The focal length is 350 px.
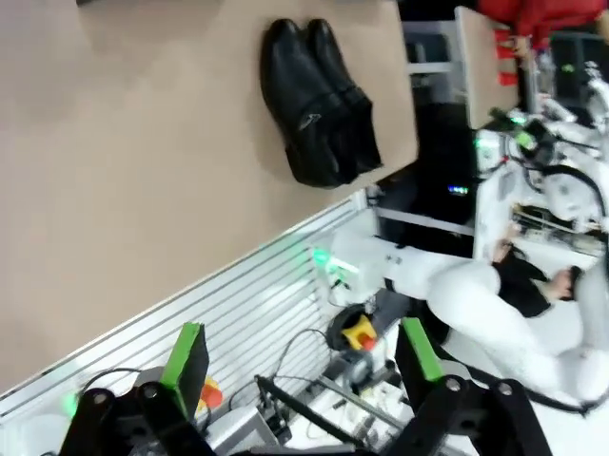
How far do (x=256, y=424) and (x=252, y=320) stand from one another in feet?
0.83

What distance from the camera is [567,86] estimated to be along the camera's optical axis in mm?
2956

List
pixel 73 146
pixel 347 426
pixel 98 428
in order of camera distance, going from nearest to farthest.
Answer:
pixel 98 428, pixel 73 146, pixel 347 426

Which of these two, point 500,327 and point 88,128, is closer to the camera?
point 88,128

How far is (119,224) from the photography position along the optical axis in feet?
1.25

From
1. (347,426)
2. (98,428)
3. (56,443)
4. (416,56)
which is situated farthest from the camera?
(416,56)

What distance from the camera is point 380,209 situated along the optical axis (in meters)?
2.21

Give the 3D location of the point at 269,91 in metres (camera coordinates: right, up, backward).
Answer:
(-0.050, 0.209, -0.477)

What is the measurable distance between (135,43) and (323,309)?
0.75m

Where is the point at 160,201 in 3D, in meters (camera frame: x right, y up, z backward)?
(-0.183, 0.041, -0.414)

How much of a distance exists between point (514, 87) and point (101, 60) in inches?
102.58

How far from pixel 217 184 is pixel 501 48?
2154 mm

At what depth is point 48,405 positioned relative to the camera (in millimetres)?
436

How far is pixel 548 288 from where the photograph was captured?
2.06 metres

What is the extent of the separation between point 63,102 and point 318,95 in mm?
342

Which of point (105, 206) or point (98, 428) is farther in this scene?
point (105, 206)

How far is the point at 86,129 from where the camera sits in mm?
327

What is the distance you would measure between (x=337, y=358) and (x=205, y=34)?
2.958 feet

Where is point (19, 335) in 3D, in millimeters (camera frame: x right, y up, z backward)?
(-341, -123, -300)

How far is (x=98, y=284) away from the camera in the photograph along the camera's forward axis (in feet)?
1.22

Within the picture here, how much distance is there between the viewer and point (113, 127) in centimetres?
35.1

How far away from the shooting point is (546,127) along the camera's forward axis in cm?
57.5
